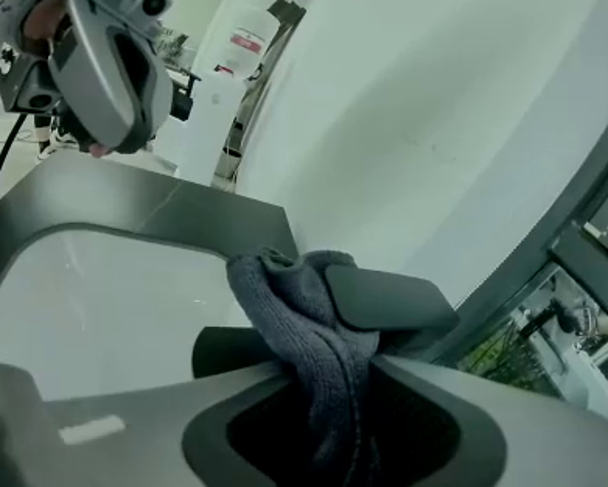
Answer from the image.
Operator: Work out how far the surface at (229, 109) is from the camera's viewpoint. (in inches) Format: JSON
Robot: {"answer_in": 55.4}
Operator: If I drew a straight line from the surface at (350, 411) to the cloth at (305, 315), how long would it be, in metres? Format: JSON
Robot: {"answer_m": 0.044}
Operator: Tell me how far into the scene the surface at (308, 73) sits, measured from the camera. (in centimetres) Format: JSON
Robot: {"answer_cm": 86.0}
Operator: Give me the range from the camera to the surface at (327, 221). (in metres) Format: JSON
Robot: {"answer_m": 0.431}
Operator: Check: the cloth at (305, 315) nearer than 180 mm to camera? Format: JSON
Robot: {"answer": true}
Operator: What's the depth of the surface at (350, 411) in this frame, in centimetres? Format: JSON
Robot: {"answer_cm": 8.2}
